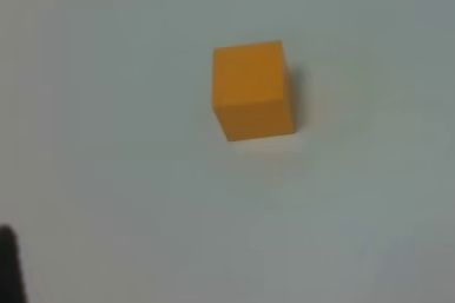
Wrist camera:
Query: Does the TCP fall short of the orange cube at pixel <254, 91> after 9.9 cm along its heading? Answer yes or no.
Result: Yes
